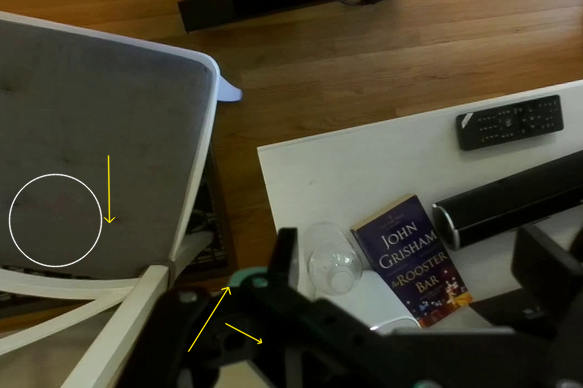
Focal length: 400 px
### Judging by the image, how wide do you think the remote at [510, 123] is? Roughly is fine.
I'd estimate 2 inches.

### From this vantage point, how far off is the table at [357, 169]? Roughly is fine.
Its depth is about 24 inches.

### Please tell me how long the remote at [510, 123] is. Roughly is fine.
6 inches.

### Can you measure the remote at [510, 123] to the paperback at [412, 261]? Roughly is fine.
Around 10 inches.

